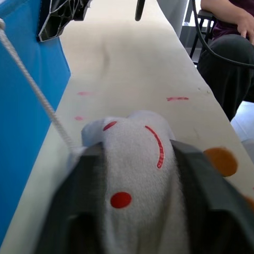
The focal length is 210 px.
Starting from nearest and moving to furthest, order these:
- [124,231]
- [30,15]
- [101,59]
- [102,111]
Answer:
1. [124,231]
2. [30,15]
3. [102,111]
4. [101,59]

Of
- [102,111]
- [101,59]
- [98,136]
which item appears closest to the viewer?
[98,136]

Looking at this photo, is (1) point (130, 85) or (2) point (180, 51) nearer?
(1) point (130, 85)

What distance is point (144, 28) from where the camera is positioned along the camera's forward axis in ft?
1.131

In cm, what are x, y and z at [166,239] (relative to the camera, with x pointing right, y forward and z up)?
(1.4, 7.3, -3.9)

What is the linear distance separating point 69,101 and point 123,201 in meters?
0.142

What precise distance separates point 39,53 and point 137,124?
3.87 inches

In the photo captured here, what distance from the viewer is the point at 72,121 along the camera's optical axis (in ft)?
0.558

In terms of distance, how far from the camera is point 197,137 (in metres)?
0.163

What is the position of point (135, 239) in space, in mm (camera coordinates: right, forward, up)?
(3, 70, -38)

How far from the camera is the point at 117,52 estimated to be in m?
0.272

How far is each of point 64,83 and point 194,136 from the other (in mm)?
132

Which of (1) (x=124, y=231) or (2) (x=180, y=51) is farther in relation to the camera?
(2) (x=180, y=51)

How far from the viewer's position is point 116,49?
0.915 feet

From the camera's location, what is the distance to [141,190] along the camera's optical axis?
0.072m

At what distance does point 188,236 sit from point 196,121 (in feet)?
0.398

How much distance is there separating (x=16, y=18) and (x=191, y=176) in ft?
0.404

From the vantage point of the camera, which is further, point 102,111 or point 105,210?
point 102,111

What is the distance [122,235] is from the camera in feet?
0.227

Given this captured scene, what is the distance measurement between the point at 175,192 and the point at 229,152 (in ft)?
0.238

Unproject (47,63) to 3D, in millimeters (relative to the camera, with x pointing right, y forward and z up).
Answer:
(-63, 162, 50)

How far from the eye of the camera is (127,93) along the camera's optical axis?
20.5 centimetres

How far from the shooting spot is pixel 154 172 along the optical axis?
0.247 feet
